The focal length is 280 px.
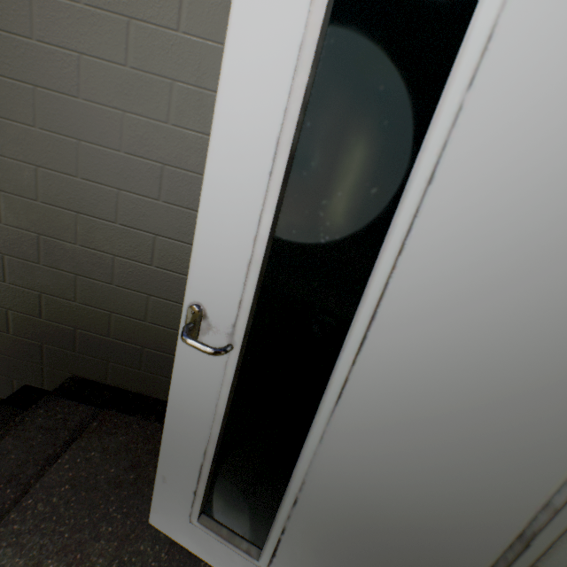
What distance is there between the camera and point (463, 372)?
0.61 m

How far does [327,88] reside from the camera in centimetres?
59

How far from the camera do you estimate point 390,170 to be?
0.59 meters

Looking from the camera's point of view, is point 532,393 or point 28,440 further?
point 28,440

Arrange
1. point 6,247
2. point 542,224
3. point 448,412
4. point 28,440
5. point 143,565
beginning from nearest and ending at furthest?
point 542,224 < point 448,412 < point 143,565 < point 28,440 < point 6,247

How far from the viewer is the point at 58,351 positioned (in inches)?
66.4

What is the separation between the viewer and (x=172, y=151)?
1271 millimetres

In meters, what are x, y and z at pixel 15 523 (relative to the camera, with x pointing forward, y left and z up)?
(1.06, 1.00, -0.89)

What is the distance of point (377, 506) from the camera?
77 cm

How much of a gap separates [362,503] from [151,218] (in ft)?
4.59

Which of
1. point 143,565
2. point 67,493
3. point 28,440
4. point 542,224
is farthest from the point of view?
point 28,440

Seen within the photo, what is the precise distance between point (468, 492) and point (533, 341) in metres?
0.40

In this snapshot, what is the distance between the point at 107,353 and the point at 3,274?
0.69 metres

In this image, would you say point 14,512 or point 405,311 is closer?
point 405,311

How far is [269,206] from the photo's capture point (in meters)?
0.65

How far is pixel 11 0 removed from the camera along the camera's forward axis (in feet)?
3.73

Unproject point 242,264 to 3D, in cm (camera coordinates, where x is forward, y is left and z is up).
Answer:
(72, 11, 5)

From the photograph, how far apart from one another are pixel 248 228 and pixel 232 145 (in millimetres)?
190

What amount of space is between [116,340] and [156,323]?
0.93ft

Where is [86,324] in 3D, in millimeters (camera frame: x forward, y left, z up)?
(1609, 1119, -234)

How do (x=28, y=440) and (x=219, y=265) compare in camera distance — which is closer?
(x=219, y=265)

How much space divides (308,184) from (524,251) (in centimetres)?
44

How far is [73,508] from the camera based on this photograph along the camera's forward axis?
1.14m
